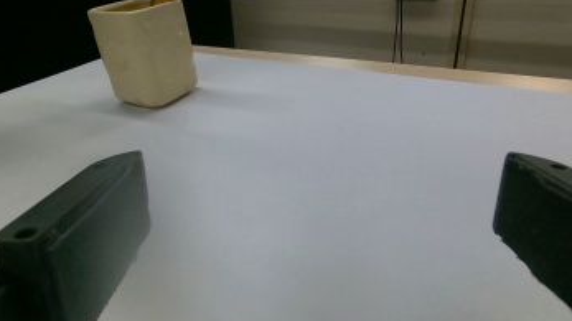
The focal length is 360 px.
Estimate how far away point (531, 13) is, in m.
1.247
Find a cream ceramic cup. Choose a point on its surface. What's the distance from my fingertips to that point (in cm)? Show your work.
Where the fingertips would meet: pixel (316, 160), depth ≈ 11.2 cm
Cream ceramic cup: pixel (140, 32), depth ≈ 36.1 cm
Ahead = object depth - fingertip depth = 36.1 - 11.2 = 24.9 cm
Right of the fingertips ≈ -15.8 cm
Down from the fingertips ≈ -11.5 cm
Distance = √(ahead² + right² + down²) = √(24.9² + (-15.8)² + (-11.5)²) = 31.7 cm
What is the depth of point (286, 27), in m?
1.672
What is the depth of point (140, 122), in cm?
38.2
